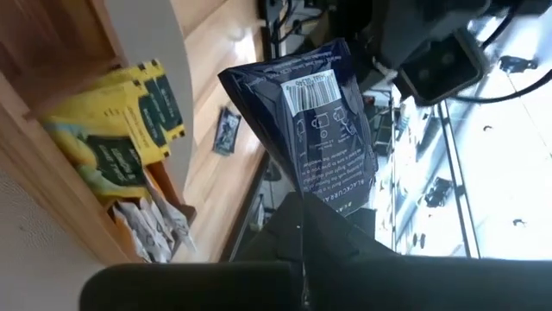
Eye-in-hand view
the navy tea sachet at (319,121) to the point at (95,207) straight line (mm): 155
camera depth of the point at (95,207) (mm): 178
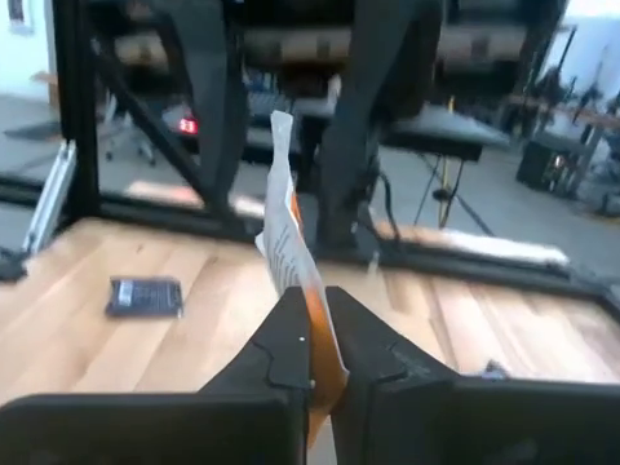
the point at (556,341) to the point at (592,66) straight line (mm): 5027
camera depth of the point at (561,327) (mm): 528
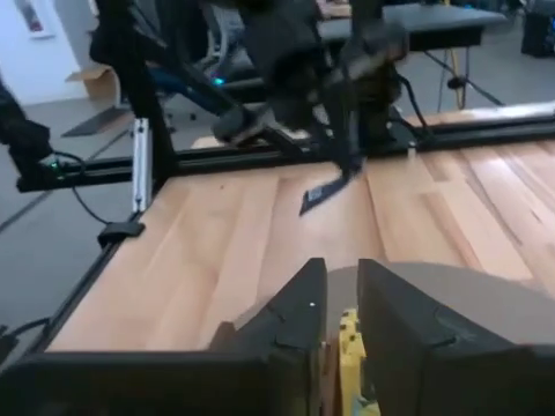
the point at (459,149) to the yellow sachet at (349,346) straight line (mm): 469
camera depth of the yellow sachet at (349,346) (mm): 242
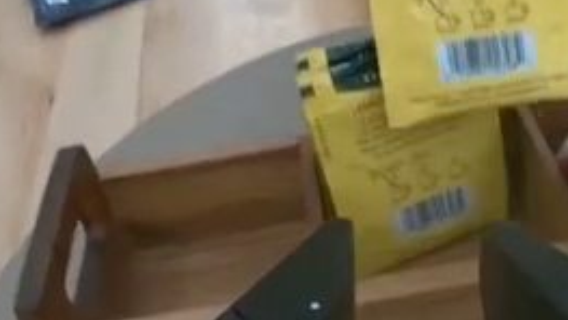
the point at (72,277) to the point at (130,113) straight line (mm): 141
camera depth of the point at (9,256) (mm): 308
